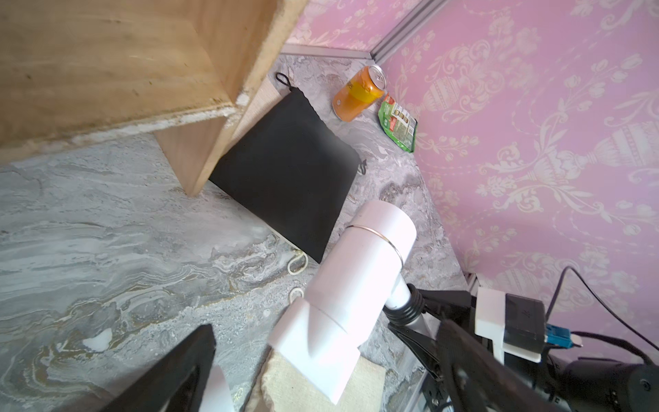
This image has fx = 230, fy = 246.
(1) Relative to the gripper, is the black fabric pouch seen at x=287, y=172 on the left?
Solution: yes
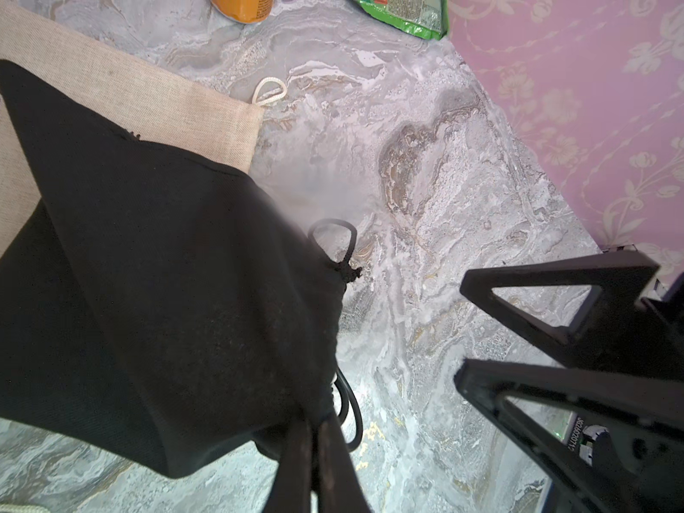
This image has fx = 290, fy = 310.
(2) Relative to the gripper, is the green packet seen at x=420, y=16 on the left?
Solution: no
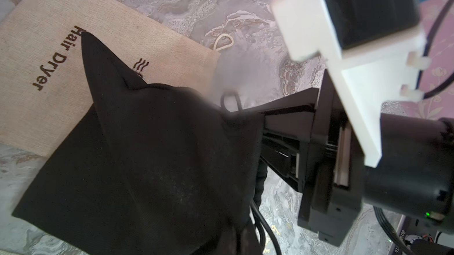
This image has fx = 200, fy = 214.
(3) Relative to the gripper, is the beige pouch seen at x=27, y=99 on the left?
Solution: yes
